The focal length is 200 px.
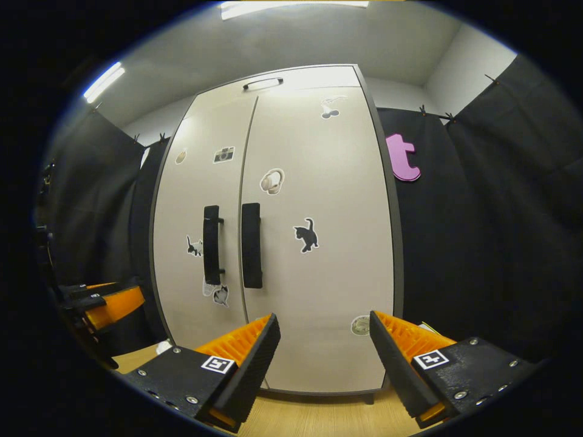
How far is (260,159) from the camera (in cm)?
36.7

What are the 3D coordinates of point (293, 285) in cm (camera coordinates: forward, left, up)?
(30.6, 0.0, -12.6)

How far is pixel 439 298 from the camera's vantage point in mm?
572

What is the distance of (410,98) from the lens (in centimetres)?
120.8

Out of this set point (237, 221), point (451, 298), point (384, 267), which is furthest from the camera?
point (451, 298)

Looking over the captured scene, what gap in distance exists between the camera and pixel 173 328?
0.35 m

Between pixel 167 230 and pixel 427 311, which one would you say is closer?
pixel 167 230

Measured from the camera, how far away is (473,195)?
23.40 inches

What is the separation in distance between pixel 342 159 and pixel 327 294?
265 millimetres

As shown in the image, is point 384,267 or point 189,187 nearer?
point 384,267

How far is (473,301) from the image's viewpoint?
0.49m

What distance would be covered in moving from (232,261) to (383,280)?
0.27 meters

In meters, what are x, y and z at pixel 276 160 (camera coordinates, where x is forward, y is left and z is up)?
(0.358, 0.031, 0.126)

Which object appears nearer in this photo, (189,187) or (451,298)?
(189,187)

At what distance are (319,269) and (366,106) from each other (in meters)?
0.41

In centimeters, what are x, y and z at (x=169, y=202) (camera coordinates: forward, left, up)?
(40.9, 30.3, 4.6)

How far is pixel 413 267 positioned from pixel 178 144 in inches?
38.40

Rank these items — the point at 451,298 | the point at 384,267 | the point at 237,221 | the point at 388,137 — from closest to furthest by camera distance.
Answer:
the point at 384,267, the point at 237,221, the point at 451,298, the point at 388,137

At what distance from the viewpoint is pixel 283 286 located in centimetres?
30.9

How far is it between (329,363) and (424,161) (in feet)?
3.18

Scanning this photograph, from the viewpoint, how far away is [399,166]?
77.2 centimetres

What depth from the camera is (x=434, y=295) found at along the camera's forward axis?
1.924ft

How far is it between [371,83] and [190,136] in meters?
1.88
